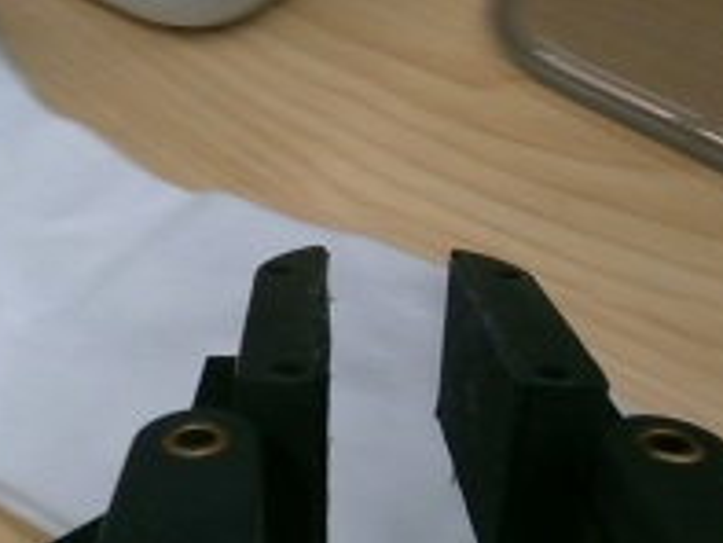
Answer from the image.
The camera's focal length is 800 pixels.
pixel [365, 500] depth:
0.154 m
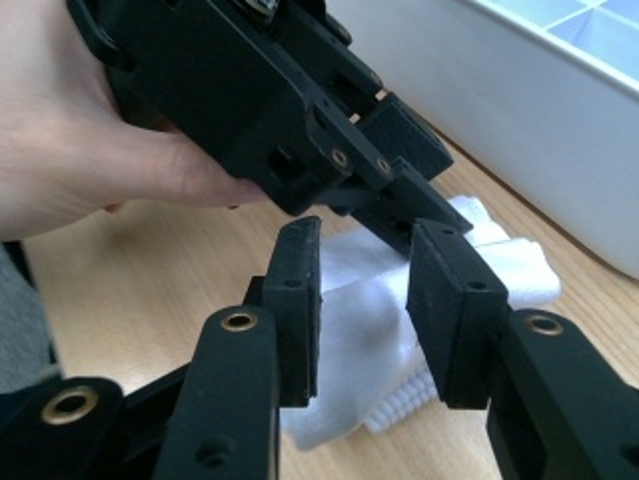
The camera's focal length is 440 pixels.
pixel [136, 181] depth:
0.126 m
